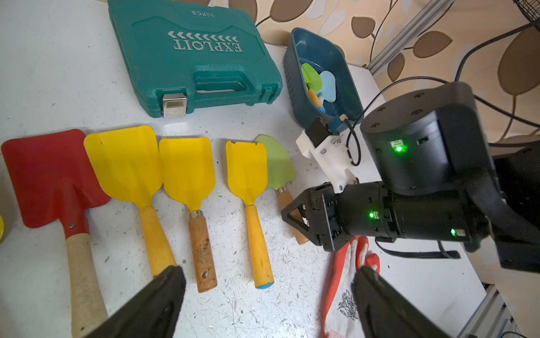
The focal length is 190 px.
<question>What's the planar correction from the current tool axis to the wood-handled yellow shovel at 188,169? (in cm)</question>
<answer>The sideways and vertical offset from the gripper's axis to the wood-handled yellow shovel at 188,169 is 11.5 centimetres left and 3.5 centimetres down.</answer>
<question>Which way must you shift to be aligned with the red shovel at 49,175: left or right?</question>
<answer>Left for the red shovel at 49,175.</answer>
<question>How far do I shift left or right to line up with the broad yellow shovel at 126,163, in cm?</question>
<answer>Roughly 18.2 centimetres left.</answer>
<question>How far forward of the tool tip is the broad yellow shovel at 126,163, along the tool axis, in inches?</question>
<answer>6.1 inches.</answer>
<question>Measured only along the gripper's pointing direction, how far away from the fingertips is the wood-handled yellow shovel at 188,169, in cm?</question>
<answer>About 17.7 centimetres along the axis.</answer>
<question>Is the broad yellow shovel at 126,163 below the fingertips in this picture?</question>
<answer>Nope.</answer>
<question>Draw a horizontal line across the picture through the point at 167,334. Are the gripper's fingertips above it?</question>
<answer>Yep.</answer>
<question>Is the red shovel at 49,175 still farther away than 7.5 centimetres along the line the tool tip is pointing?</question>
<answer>yep</answer>
